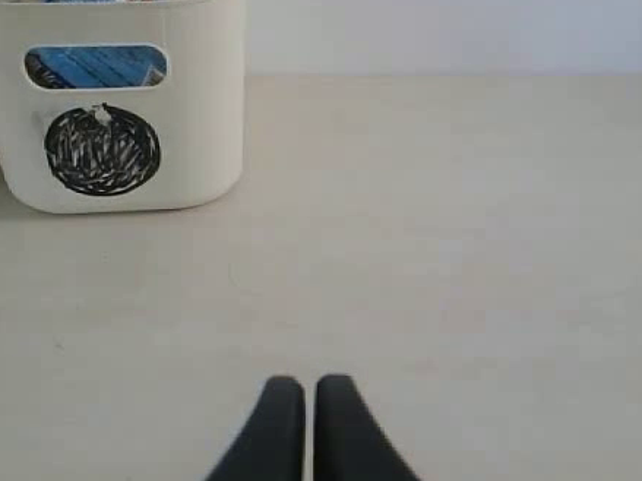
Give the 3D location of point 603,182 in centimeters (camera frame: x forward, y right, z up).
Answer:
(51.8, 20.2, 4.2)

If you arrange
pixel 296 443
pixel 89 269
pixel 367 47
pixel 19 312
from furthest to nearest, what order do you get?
pixel 367 47
pixel 89 269
pixel 19 312
pixel 296 443

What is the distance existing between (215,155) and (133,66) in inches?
3.15

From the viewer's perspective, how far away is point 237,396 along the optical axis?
0.349 m

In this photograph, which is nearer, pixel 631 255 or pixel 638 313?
pixel 638 313

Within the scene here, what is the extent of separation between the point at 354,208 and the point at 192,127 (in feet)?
0.396

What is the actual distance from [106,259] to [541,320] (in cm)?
25.5

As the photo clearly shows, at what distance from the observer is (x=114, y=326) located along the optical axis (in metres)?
0.388

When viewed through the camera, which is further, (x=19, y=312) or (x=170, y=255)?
(x=170, y=255)

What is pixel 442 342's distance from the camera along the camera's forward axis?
0.381 metres

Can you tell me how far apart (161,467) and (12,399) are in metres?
0.086

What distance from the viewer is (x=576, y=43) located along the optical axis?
0.647 metres

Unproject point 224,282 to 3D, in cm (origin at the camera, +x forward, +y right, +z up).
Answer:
(41.9, -5.6, -2.5)

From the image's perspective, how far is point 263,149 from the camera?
0.551m

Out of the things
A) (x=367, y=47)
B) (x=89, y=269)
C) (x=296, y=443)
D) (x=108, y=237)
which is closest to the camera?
(x=296, y=443)

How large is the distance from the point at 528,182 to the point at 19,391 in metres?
0.356

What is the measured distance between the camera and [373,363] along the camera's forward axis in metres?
0.368

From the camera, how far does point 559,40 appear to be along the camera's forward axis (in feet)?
2.116

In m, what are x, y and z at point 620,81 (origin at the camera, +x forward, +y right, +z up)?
(0.664, 0.275, 0.146)

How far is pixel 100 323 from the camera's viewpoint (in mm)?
389

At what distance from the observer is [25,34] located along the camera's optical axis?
386 millimetres

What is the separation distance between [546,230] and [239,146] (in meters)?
0.211

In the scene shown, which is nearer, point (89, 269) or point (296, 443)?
point (296, 443)
